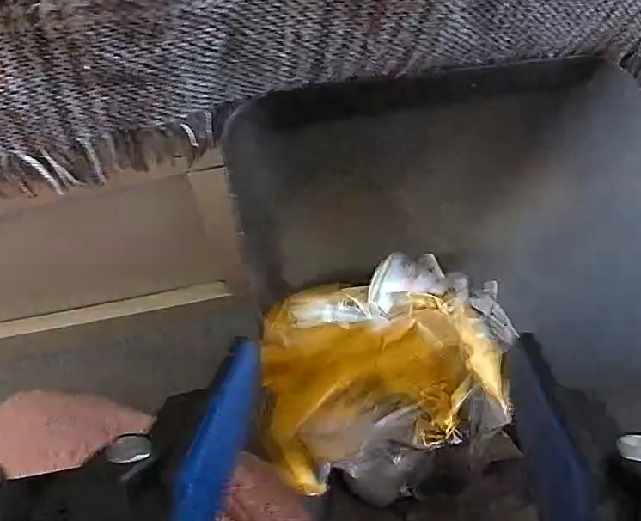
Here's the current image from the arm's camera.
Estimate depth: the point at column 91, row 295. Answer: ~0.339 m.
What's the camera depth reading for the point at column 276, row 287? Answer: ~0.170 m.
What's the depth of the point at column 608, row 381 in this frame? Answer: ~0.160 m.
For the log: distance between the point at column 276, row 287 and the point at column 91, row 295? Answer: ~0.223 m.
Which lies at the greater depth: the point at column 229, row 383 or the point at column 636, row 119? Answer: The point at column 636, row 119.
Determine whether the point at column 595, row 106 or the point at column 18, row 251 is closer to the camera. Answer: The point at column 595, row 106.
